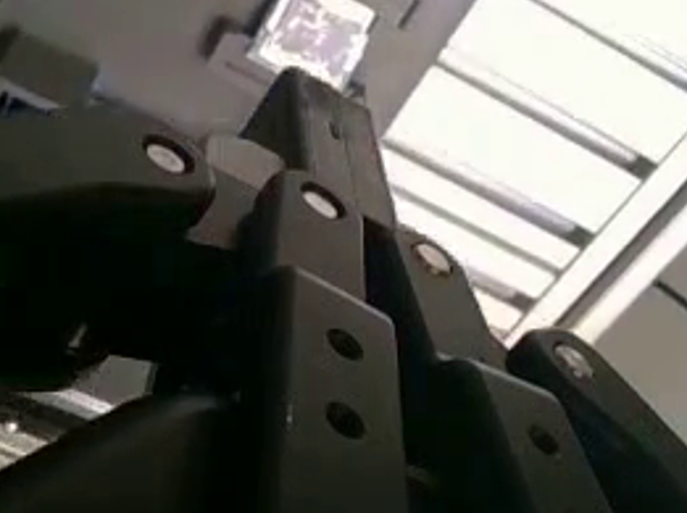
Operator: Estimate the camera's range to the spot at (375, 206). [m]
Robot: around 0.131 metres
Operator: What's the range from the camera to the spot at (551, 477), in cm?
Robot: around 8.9 centimetres
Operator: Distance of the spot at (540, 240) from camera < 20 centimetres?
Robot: no
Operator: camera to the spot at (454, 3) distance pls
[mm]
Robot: around 365 millimetres
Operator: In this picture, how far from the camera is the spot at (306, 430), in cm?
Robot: around 7.9 centimetres
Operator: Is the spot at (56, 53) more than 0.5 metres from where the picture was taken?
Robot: no
